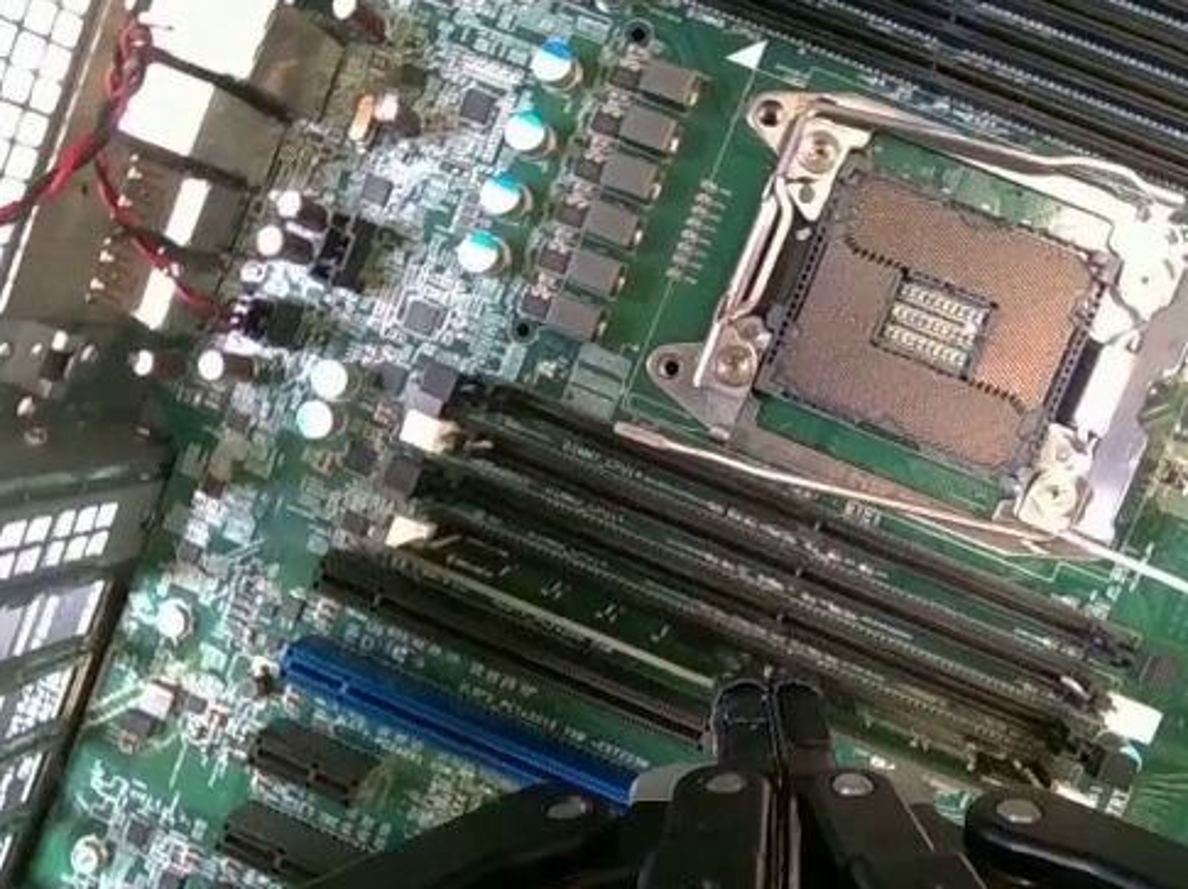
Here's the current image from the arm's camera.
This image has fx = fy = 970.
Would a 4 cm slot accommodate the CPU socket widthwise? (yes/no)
No.
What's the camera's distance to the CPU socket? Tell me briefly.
Roughly 19.7 cm.
